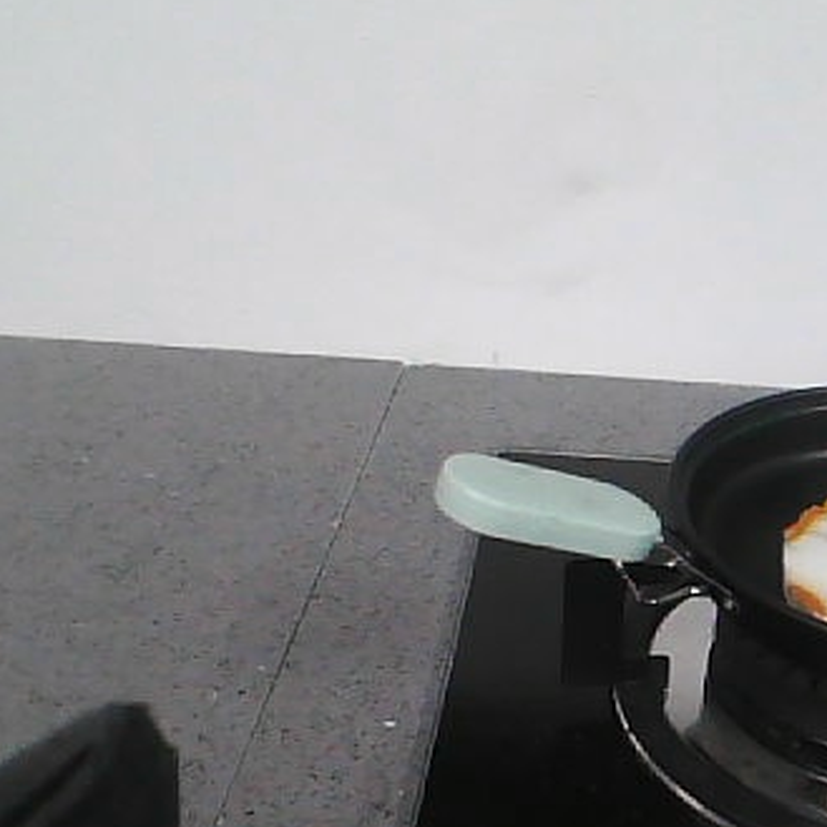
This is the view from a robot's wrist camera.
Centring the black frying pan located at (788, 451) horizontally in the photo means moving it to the left.
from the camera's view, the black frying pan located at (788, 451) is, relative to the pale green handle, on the right.
